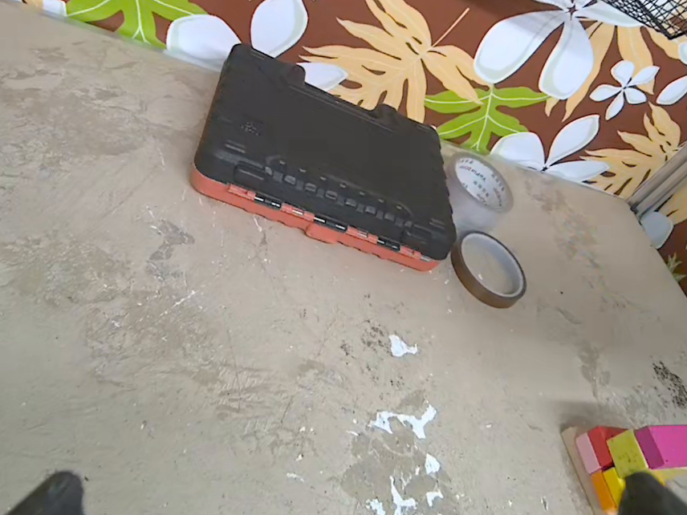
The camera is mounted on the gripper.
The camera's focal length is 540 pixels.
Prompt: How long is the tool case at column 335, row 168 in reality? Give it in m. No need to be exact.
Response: 0.26

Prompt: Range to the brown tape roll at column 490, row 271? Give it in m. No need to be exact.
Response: 0.63

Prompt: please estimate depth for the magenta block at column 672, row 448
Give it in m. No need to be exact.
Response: 0.43

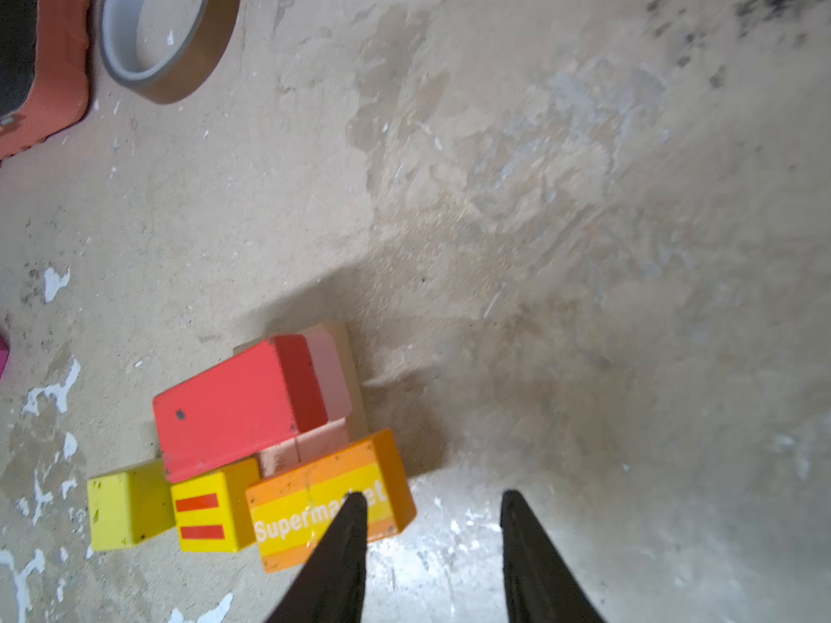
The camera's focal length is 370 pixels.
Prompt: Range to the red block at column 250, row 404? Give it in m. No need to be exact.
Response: 0.11

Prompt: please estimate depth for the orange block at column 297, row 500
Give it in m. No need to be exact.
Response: 0.12

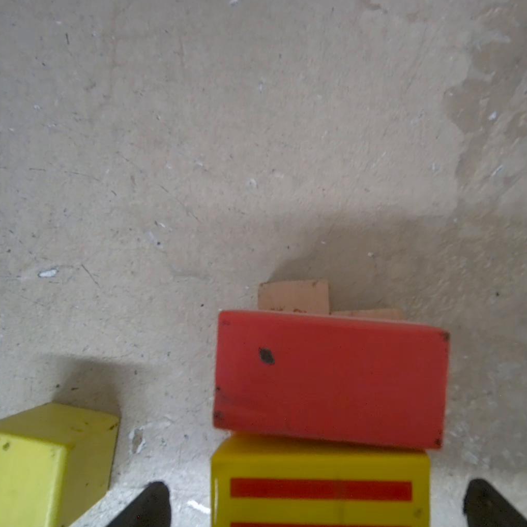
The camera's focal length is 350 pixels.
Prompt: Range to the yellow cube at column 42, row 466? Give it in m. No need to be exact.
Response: 0.11

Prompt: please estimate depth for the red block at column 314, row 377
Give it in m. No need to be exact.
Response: 0.09

